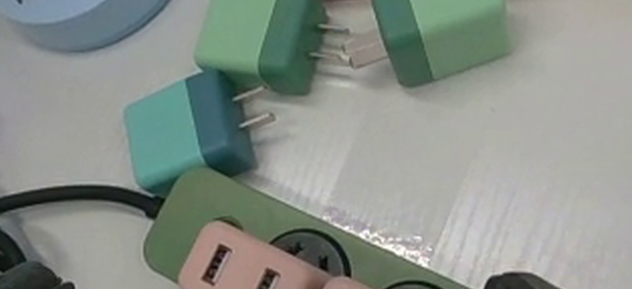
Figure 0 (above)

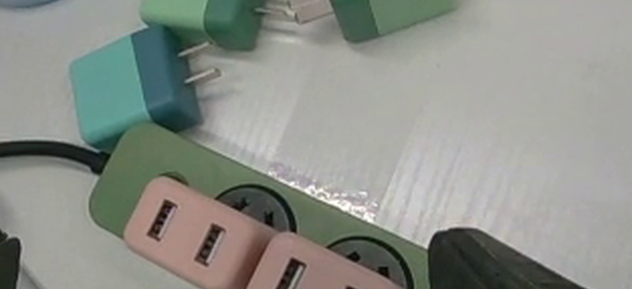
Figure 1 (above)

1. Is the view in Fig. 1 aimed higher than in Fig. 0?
no
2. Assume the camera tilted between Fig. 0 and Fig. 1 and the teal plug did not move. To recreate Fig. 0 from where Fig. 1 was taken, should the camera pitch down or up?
up
